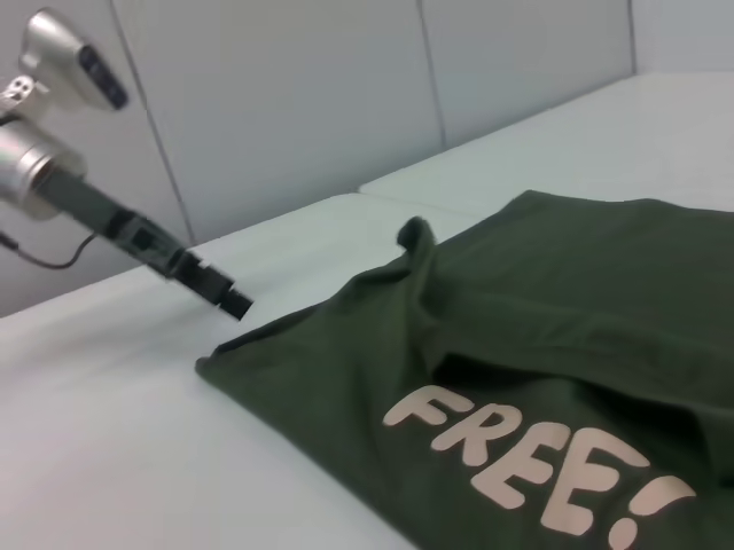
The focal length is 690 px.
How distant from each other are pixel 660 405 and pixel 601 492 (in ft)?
0.21

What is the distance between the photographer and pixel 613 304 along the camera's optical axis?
482 mm

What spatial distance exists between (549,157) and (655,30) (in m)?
0.43

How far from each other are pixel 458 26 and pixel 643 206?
50.2 centimetres

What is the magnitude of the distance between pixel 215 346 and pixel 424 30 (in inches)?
24.42

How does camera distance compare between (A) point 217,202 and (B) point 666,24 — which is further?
(B) point 666,24

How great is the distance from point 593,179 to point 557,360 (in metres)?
0.43

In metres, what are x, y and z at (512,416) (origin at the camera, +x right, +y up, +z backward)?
(0.075, -0.076, -0.376)

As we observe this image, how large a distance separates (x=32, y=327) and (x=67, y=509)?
0.35 m

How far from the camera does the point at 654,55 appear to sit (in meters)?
1.15

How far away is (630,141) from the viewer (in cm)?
85.3

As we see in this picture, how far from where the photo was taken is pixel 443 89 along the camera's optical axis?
1.03 m

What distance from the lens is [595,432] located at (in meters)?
0.32

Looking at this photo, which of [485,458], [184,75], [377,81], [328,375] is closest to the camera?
[485,458]

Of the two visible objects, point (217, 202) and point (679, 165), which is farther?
point (217, 202)

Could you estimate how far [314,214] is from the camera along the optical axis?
87.2cm

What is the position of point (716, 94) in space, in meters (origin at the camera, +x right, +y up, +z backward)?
(0.470, 0.251, -0.964)

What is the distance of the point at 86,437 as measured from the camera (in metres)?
0.48

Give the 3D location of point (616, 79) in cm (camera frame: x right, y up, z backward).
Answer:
(41.2, 33.5, -119.0)

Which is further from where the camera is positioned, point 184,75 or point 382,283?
point 184,75

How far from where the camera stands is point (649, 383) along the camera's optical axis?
352 mm

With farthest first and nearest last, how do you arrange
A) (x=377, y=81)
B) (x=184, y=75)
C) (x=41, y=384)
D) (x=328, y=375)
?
(x=377, y=81) > (x=184, y=75) > (x=41, y=384) > (x=328, y=375)

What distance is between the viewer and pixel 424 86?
1.02 meters
